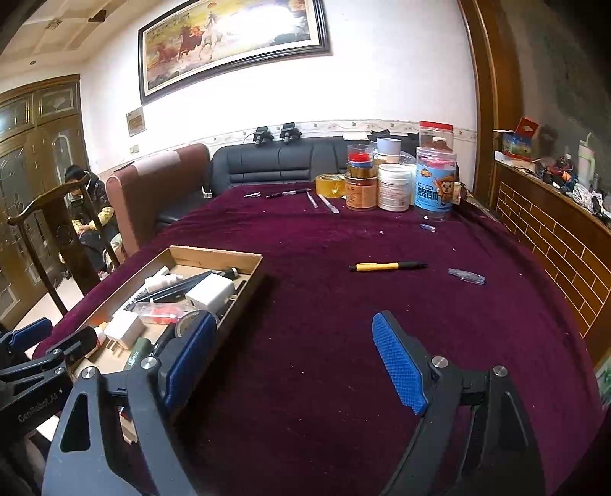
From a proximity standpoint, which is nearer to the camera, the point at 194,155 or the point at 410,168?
the point at 410,168

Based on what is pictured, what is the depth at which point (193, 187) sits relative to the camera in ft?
5.369

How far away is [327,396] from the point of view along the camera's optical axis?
18.4 cm

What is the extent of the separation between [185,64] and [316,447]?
7.908 feet

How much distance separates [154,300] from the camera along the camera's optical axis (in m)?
0.294

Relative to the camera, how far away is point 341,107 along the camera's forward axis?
144.7cm

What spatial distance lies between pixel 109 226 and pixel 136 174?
629mm

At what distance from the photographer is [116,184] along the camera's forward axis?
3.381 ft

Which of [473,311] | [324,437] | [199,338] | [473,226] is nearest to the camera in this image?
[199,338]

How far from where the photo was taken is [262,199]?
0.676m

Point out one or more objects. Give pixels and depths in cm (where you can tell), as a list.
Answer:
- wooden counter (554,229)
- yellow tape roll (330,185): 63.3 cm
- box (246,287): 28.8 cm

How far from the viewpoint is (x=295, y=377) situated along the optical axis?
0.675ft

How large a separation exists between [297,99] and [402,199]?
1407 millimetres

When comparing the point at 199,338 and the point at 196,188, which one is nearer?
the point at 199,338

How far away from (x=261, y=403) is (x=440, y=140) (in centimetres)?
55.7

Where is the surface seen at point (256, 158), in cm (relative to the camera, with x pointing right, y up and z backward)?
(-26.2, 64.0, -155.1)

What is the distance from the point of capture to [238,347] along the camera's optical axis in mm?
243

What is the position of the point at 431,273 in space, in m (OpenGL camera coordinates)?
(0.213, -0.036, -0.317)
